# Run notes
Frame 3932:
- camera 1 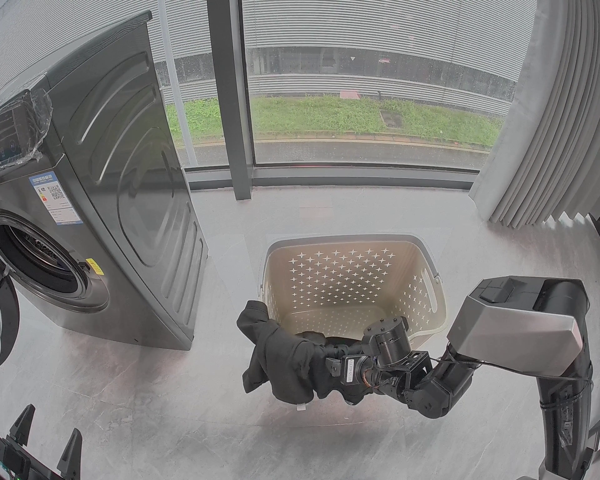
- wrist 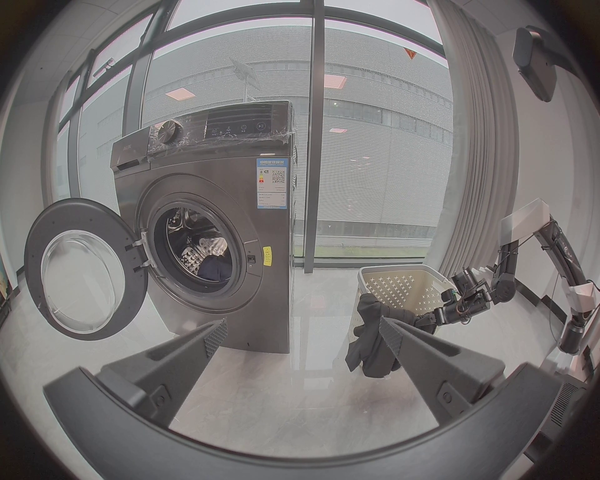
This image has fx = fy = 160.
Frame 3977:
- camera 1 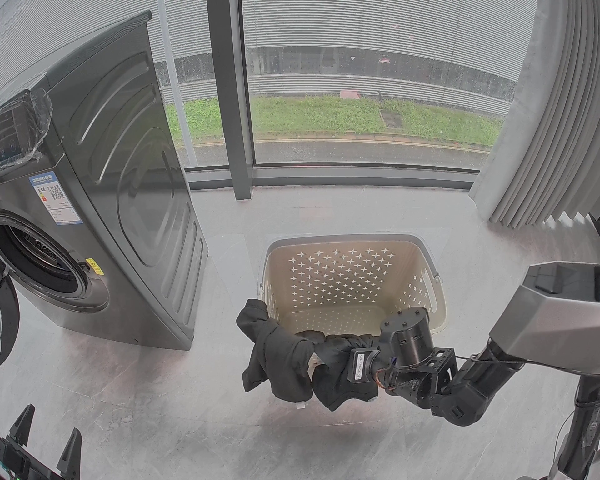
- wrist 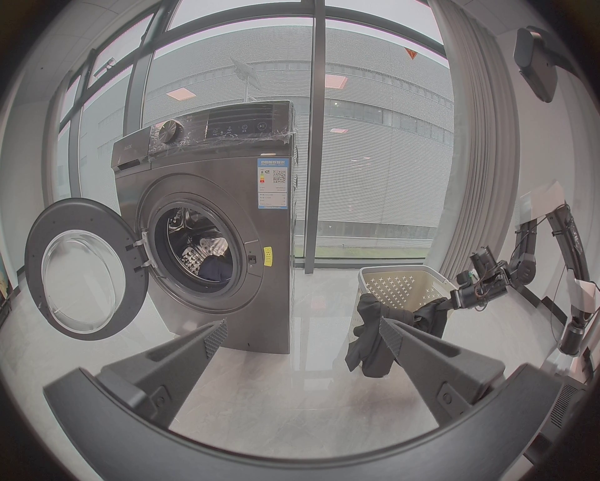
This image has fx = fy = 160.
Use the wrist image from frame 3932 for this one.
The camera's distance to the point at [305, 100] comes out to 822 millimetres.
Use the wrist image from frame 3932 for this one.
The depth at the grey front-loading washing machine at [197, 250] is 542 millimetres.
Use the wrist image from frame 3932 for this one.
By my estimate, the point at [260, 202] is 348 millimetres from the camera.
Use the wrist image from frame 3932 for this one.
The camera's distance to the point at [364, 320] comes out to 425 millimetres.
